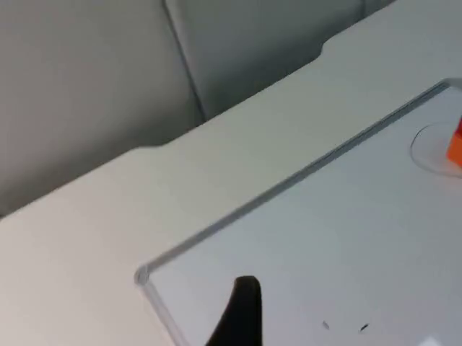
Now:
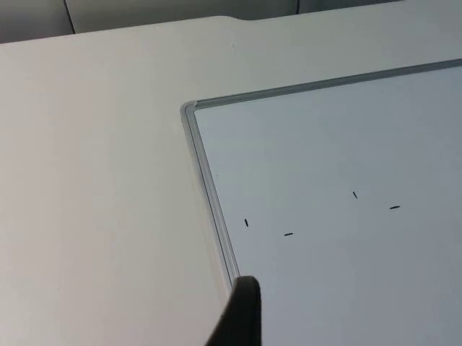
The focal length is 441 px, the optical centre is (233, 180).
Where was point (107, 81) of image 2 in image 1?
[52, 272]
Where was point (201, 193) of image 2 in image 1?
out of view
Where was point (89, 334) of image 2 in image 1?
out of view
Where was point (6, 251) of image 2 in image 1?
out of view
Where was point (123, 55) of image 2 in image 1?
[57, 231]
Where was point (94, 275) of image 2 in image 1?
out of view
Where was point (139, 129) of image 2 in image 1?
[103, 320]
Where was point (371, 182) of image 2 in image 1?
[335, 303]
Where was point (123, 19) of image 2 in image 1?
[41, 181]
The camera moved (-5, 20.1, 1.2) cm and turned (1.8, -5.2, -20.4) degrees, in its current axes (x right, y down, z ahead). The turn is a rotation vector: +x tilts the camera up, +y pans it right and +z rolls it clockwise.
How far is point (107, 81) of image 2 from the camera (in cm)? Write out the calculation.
Same point in image 1: (52, 272)
Lens distortion: small
With the camera's turn undone = (52, 272) rotated by (-1.8, 5.2, 20.4) degrees = (74, 223)
Disparity in y = 223 − 81 = 142 px
Pixels from centre = 223 − 180 = 43 px
Depth = (focal length × move down − pixels from centre × move ahead) ÷ disparity = (441 × 20.1 − 43 × 1.2) ÷ 142 = (8864.1 − 51.6) ÷ 142 = 8812.5 ÷ 142 = 62.1 cm
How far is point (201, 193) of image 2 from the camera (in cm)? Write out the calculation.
Same point in image 1: out of view, so can't triangulate
Depth ≈ 49.5 cm
